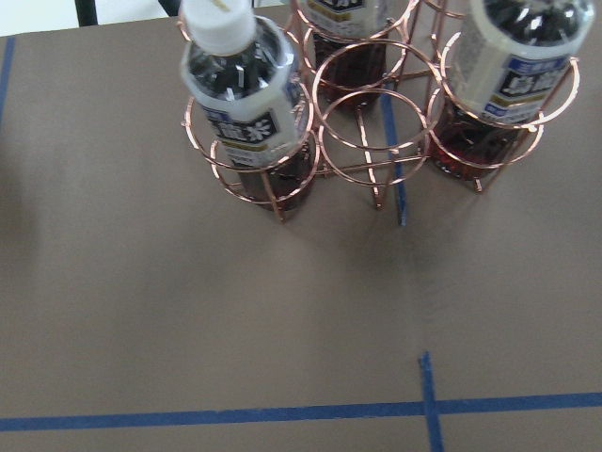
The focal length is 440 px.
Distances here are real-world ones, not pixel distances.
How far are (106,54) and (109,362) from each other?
0.319 meters

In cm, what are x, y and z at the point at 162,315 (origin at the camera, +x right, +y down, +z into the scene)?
(-12.0, 7.6, 37.8)

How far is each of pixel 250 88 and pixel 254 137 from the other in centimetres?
3.5

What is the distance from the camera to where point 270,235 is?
389 mm

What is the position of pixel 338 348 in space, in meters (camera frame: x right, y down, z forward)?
(0.030, 0.098, 0.355)

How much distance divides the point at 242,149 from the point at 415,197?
0.182m

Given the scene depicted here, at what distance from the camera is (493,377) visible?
0.337 metres

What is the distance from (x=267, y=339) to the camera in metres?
0.363

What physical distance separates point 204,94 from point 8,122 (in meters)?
0.344

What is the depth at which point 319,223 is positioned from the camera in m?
0.388

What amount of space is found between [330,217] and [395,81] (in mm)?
149

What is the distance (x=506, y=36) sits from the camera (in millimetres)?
229

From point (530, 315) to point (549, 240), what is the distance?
2.60 inches

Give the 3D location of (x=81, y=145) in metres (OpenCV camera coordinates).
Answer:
(-0.220, -0.082, 0.437)

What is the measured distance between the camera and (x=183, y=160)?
0.420m

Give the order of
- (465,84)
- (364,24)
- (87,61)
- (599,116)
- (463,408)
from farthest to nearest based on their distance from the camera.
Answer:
1. (87,61)
2. (599,116)
3. (463,408)
4. (364,24)
5. (465,84)

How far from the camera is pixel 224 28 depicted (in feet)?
0.647

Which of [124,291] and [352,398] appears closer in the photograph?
[352,398]

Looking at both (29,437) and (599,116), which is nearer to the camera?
(29,437)

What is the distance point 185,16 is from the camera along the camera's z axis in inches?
7.86

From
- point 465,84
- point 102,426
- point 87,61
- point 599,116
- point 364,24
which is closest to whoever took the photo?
point 465,84

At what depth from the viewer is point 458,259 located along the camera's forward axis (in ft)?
1.202

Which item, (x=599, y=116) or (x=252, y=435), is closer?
(x=252, y=435)
